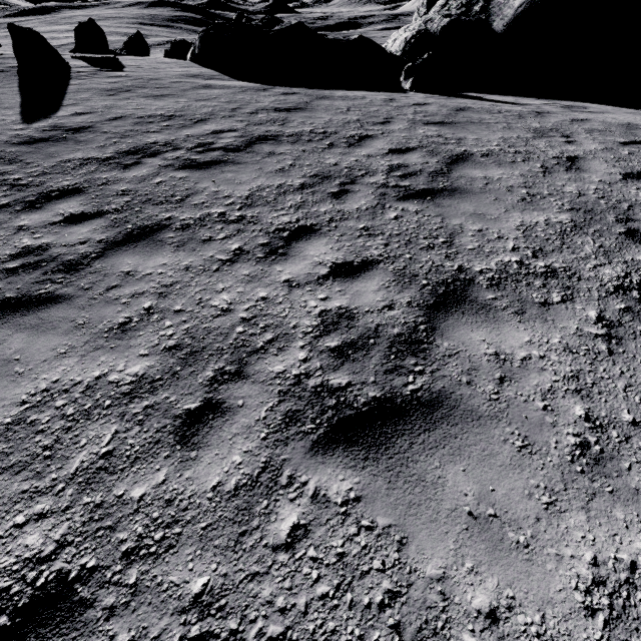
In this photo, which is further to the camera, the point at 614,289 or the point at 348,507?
the point at 614,289

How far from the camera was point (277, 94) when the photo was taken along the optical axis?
10.1 metres

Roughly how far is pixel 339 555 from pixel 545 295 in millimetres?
3286

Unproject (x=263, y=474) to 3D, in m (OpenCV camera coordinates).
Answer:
(-0.40, 1.08, 2.25)

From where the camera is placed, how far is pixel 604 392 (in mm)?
2656

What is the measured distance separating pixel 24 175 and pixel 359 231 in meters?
6.22

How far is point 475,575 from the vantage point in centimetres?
184

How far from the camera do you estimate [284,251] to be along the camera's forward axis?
162 inches

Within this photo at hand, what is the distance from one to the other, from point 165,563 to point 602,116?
1366 cm

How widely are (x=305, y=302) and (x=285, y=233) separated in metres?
1.42

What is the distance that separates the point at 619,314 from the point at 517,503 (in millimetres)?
2474

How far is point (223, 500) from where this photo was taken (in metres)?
2.13

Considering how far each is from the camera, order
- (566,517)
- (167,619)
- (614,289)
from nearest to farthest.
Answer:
(167,619) < (566,517) < (614,289)

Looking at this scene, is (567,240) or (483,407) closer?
(483,407)

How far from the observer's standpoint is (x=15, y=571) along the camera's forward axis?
6.20 ft

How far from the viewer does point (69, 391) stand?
2729 mm

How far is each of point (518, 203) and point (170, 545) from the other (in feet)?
19.4

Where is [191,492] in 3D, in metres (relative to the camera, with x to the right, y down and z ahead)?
(-0.87, 1.16, 2.17)

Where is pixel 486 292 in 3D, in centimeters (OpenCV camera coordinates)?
(183, -30, 354)

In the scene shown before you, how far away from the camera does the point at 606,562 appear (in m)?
1.88

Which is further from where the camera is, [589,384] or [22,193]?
[22,193]

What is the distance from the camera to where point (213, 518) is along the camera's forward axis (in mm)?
2064

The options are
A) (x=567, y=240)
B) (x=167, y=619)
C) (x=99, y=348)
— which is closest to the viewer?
(x=167, y=619)
